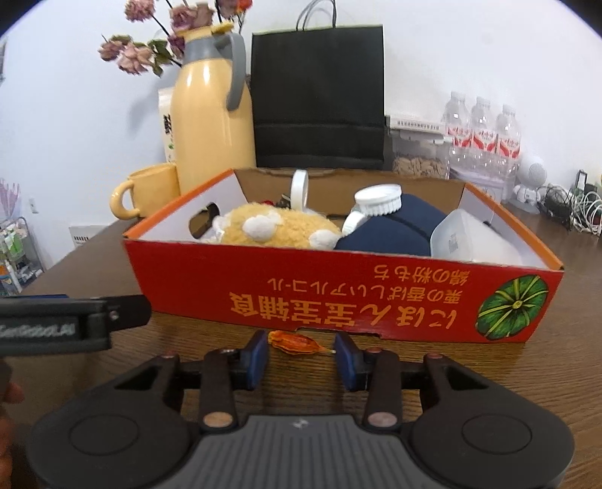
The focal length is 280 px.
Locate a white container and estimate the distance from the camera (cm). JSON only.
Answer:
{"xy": [467, 240], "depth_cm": 15.8}

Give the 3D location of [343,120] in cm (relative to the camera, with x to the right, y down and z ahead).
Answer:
(7.3, -26.6, 44.0)

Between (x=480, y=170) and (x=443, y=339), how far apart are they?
1.499ft

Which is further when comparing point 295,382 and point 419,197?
point 419,197

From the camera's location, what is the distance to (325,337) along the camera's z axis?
186mm

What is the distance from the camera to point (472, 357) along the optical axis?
0.163 meters

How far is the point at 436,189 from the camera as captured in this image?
0.325 meters

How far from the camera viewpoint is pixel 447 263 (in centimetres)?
14.2

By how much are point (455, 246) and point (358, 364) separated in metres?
0.120

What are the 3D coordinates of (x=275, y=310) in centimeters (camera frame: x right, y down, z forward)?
(-1.7, 2.6, 18.3)

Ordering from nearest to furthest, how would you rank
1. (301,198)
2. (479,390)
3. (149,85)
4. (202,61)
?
(479,390) → (301,198) → (202,61) → (149,85)

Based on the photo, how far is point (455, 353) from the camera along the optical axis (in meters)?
0.168

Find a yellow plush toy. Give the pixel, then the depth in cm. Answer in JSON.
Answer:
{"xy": [271, 227], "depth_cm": 19.5}

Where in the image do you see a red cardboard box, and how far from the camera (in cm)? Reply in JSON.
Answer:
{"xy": [339, 297], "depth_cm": 16.8}

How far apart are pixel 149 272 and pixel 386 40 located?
0.609 meters

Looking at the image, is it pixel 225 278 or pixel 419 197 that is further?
pixel 419 197

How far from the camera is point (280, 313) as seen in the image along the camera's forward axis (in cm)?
18.5

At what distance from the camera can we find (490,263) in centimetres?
13.8

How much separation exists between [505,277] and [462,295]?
32mm

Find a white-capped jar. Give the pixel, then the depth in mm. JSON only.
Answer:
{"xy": [377, 199], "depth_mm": 213}

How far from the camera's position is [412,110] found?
19.29 inches
